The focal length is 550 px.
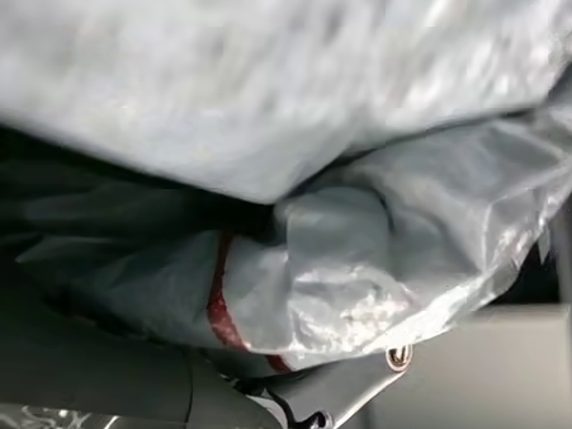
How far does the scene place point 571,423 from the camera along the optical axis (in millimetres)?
2812

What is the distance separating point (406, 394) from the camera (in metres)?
3.37

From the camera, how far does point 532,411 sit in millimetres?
2935

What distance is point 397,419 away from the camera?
342.2 cm
